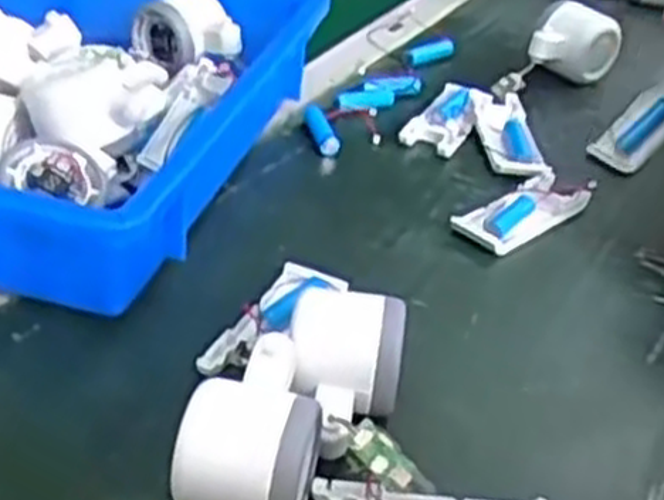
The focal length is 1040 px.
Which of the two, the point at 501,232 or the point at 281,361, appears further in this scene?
the point at 501,232

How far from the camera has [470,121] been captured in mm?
773

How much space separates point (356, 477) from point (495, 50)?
0.570 meters

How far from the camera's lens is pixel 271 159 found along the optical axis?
70.7 centimetres

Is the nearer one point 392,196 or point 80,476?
point 80,476

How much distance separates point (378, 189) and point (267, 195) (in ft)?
0.264

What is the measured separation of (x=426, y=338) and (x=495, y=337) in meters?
0.043

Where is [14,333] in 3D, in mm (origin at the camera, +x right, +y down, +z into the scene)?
(-163, 43, 534)

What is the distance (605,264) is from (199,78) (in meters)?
0.282

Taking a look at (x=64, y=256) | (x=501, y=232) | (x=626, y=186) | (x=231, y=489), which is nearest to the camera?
(x=231, y=489)

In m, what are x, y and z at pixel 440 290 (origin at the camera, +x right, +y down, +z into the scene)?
(0.063, 0.024, 0.609)

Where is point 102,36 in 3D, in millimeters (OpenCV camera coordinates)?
(-191, -178, 869)

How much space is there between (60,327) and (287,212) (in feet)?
0.573

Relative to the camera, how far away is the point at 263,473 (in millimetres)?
426

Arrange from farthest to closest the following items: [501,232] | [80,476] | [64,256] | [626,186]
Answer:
[626,186]
[501,232]
[64,256]
[80,476]

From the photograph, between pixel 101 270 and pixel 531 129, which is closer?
pixel 101 270

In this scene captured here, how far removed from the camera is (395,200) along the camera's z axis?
0.689 metres

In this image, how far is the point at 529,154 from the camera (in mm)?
742

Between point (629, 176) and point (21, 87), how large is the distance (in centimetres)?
41.5

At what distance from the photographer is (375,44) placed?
2.937ft

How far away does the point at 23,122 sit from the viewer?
61.6 centimetres

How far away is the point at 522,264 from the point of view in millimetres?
644

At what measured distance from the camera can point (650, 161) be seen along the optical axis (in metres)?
0.746
